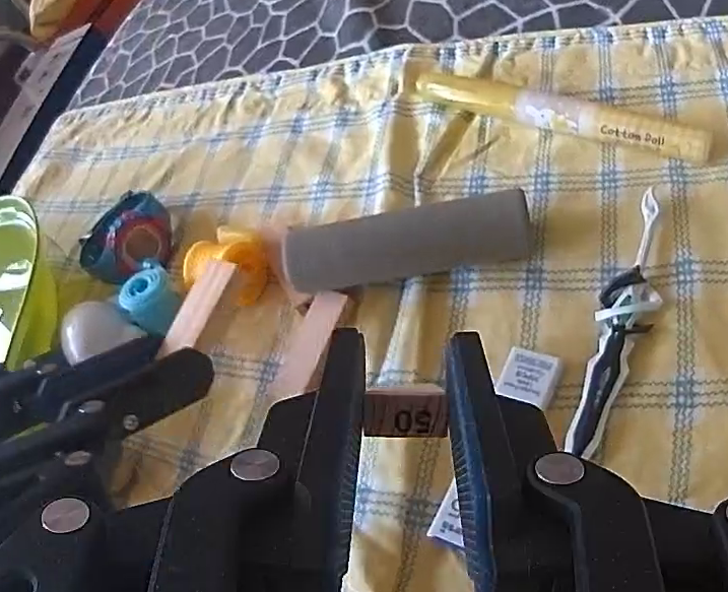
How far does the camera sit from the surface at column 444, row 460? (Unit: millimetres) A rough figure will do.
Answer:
around 222 mm
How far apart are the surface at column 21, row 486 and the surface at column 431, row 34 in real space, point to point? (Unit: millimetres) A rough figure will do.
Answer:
around 312 mm
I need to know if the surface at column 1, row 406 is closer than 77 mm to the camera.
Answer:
no
